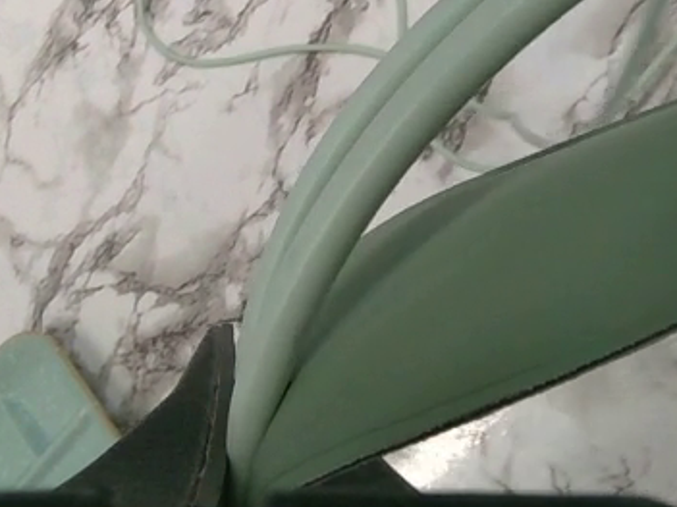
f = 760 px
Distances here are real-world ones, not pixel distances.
Measured point to point, the spot at x=245, y=444 and the spot at x=66, y=259 are 43.4 cm apart.
The camera sees the spot at x=70, y=359 at a depth of 48.0 cm.
The range from the camera to the spot at x=542, y=434 is 36.5 cm.
Seen from the camera, the spot at x=66, y=259 lies further off than the spot at x=421, y=423 by about 40.9 cm.
